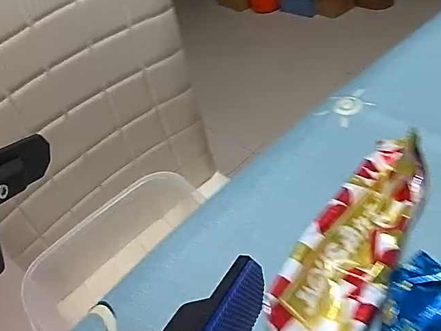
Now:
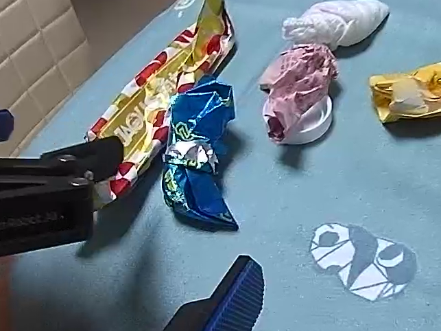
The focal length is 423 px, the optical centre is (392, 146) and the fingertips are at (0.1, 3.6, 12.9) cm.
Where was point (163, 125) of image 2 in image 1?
[364, 300]
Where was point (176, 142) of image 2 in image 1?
out of view
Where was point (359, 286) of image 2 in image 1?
out of view
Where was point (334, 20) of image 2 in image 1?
out of view
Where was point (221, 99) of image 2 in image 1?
out of view
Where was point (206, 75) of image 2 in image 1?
[406, 239]
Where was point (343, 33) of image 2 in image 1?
out of view
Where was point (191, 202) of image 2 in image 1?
out of view
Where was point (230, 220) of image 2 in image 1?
out of view
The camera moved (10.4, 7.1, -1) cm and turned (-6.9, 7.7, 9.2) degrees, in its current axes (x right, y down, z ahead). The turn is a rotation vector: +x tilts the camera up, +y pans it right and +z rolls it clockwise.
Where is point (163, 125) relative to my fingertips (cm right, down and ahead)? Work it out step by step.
In image 1: (364, 300)
Lens distortion: too large to triangulate
Estimated depth ~ 22.6 cm
Right of the camera ~ -13.7 cm
Down from the camera ~ -1.3 cm
Offset = (right, down, depth) - fingertips = (-13.7, -1.3, 22.6) - (0.1, 3.6, 12.9) = (-13.8, -4.9, 9.7) cm
Between the fingers? no
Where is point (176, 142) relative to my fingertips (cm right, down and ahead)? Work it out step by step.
In image 1: out of view, so can't triangulate
Estimated depth ~ 20.0 cm
Right of the camera ~ -11.2 cm
Down from the camera ~ -0.2 cm
Offset = (right, down, depth) - fingertips = (-11.2, -0.2, 20.0) - (0.1, 3.6, 12.9) = (-11.3, -3.8, 7.1) cm
Between the fingers? no
